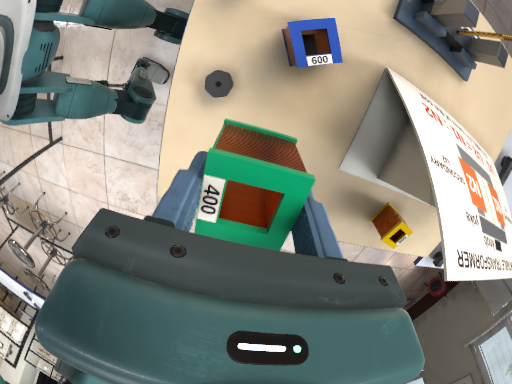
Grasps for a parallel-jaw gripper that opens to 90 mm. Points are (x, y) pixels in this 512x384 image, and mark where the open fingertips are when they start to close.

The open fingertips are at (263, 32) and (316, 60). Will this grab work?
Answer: No

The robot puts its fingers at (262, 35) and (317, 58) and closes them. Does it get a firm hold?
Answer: No

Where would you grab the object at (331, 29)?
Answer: [[304, 16], [315, 71]]

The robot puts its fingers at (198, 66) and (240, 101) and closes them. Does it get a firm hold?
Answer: Yes

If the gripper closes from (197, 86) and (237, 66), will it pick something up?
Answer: Yes

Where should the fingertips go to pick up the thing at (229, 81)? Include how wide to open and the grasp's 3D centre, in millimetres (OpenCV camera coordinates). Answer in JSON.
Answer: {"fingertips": [[209, 66], [232, 100]], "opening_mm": 61, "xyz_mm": [-50, -154, 286]}

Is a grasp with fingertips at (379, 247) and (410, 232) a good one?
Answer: No

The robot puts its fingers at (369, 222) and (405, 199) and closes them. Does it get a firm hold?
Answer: No

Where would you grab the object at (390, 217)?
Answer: [[377, 235], [404, 215]]

